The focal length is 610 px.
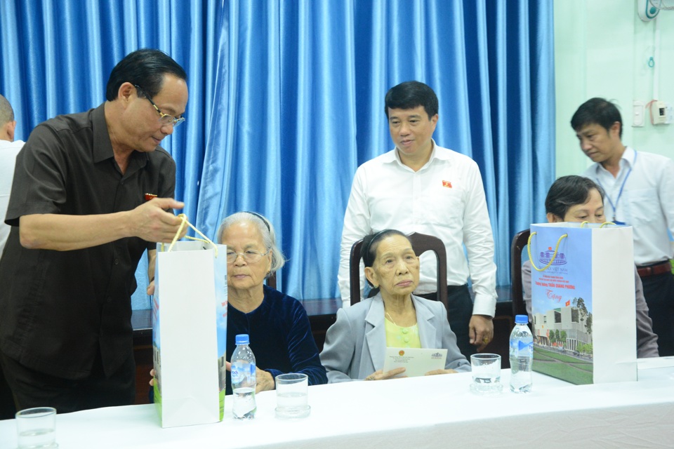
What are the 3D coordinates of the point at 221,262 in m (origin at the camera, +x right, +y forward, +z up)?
(-0.23, 1.23, -0.08)

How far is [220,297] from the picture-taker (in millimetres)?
1222

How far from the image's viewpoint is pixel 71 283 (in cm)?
159

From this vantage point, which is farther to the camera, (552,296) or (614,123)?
(614,123)

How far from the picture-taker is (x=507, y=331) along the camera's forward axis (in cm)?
312

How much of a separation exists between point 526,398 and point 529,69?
8.32 feet

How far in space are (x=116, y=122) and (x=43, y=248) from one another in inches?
14.9

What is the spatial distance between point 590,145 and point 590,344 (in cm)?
157

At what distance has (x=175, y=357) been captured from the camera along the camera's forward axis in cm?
117

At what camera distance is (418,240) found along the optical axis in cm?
228

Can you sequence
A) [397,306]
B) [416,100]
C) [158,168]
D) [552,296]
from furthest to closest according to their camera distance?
[416,100], [397,306], [158,168], [552,296]

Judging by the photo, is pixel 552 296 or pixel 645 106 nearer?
pixel 552 296

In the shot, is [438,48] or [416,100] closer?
[416,100]

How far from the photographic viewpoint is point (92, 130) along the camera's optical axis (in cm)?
161

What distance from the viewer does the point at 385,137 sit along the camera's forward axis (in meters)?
3.32

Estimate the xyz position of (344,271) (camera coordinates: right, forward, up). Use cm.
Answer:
(3, 260, -20)

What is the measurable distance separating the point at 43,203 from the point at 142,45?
1721 mm

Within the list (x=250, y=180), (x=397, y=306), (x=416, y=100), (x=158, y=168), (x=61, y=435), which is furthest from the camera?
(x=250, y=180)

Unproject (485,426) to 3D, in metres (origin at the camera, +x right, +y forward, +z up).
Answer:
(0.30, 1.24, -0.41)

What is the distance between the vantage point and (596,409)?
1.29 metres

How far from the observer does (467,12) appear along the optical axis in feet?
11.2

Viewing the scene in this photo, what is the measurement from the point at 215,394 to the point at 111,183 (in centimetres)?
71

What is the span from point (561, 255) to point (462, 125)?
198cm
